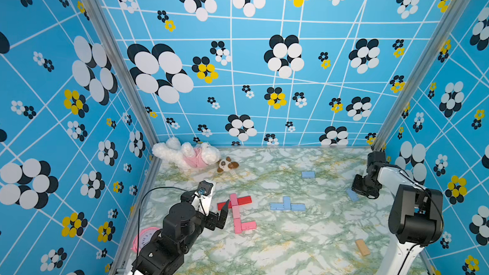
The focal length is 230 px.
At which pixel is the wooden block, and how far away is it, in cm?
(362, 245), 88.3 cm
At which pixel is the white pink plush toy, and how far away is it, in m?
(174, 155), 1.065 m
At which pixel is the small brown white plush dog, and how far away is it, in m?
(227, 164), 1.111 m
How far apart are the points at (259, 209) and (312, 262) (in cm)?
29.5
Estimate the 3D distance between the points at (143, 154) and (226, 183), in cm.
44.7
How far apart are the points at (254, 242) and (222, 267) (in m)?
0.151
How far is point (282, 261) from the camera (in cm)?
85.6
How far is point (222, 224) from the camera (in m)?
0.649
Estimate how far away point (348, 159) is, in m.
1.176
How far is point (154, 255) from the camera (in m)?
0.497
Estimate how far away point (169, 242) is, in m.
0.515
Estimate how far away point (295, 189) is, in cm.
106.0
